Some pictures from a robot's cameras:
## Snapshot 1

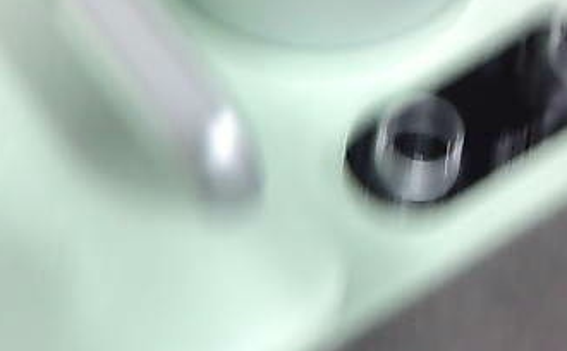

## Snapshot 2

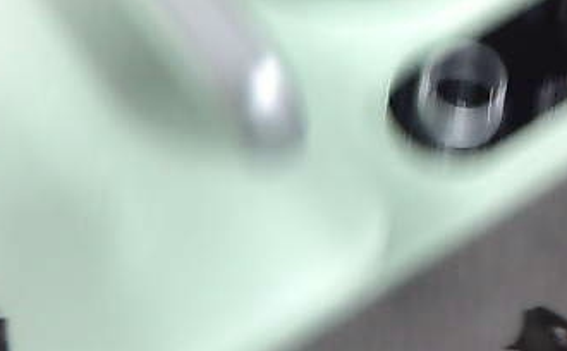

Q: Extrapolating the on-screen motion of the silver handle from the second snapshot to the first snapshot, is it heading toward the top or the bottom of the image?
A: the bottom
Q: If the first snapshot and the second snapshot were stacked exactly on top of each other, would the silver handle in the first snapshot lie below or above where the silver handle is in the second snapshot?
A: below
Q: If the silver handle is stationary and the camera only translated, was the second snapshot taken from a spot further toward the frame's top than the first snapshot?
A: no
